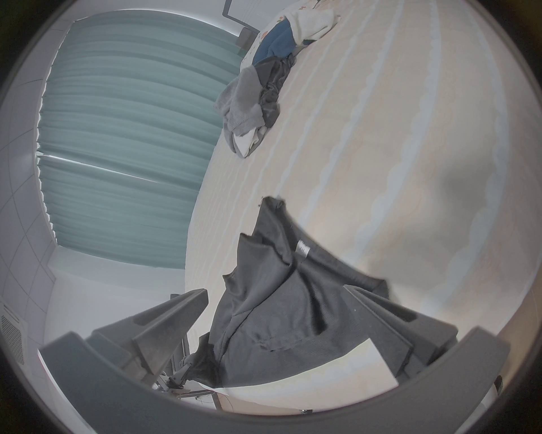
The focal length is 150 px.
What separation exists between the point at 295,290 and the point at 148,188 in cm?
192.2

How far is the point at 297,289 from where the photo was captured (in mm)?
150

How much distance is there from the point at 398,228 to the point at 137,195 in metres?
2.106

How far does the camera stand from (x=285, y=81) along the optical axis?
304 millimetres

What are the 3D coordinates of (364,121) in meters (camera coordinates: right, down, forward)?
(0.102, -0.104, 0.125)

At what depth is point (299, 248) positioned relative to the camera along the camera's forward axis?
0.560 ft

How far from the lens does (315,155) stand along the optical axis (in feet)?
0.585

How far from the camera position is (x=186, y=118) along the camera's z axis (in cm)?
112.7

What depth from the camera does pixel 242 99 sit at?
273 mm

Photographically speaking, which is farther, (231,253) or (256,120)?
(231,253)

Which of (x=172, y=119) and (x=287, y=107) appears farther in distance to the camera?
(x=172, y=119)

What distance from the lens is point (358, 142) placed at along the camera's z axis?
0.426 feet

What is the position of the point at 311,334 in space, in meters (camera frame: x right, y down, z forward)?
(0.040, 0.115, 0.118)

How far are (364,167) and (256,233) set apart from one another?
17.4 cm

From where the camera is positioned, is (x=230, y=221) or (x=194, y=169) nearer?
(x=230, y=221)

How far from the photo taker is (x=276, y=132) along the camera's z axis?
0.917ft

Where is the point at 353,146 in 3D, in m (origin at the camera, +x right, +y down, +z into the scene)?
(0.088, -0.075, 0.134)

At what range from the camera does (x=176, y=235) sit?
190.3 centimetres

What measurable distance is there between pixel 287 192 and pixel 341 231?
104 mm

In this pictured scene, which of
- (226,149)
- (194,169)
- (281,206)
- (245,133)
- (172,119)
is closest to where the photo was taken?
(281,206)

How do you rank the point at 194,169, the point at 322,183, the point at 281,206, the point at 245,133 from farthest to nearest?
the point at 194,169 > the point at 245,133 > the point at 281,206 > the point at 322,183

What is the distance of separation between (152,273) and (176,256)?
55.0 centimetres

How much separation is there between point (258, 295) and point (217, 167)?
752 mm
